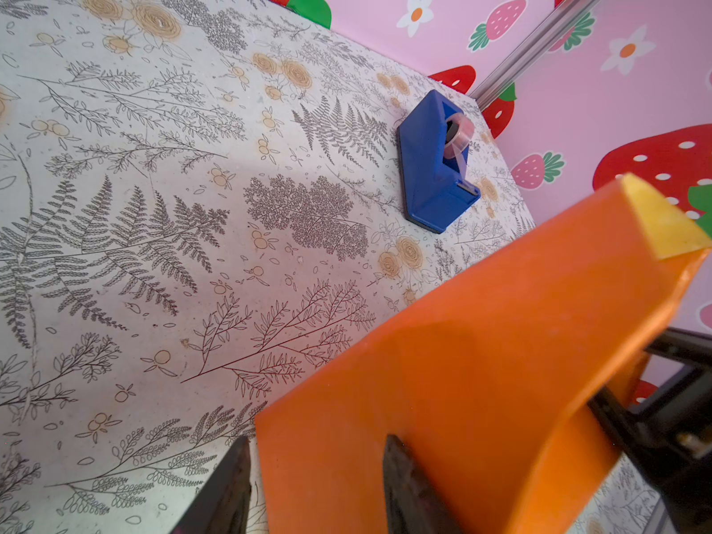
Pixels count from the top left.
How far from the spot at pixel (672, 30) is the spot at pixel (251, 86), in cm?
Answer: Roughly 65.4 centimeters
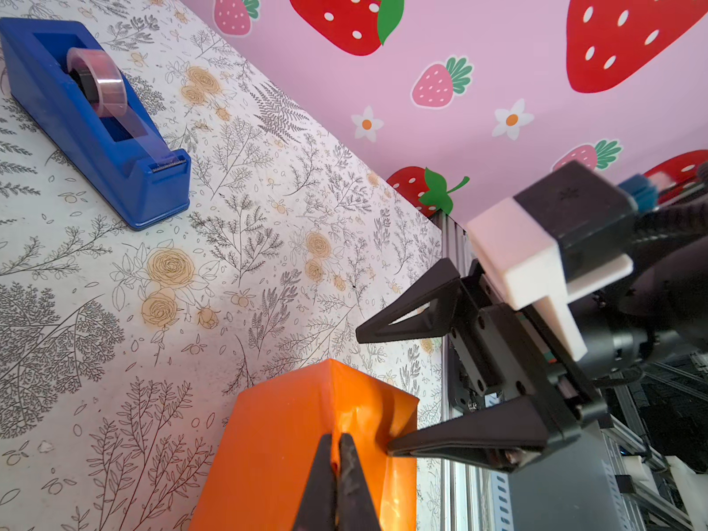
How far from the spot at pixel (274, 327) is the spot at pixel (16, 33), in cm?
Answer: Roughly 29.3 centimeters
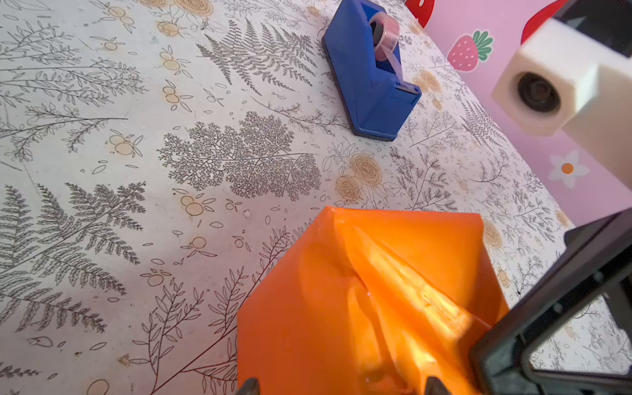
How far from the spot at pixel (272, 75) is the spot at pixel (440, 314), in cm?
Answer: Roughly 30.3 centimeters
